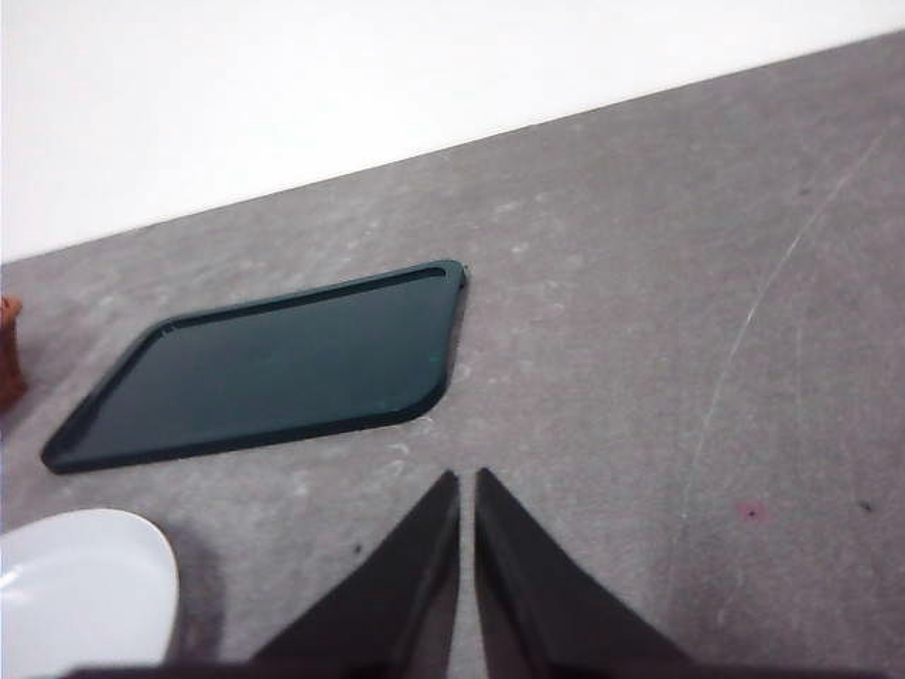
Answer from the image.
Prompt: does the gripper need to shift right to line up with the black tray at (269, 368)
Response: no

Prompt: How far in front of the end effector tip, along its axis, is the black tray? I need it in millimeters.
Response: 277

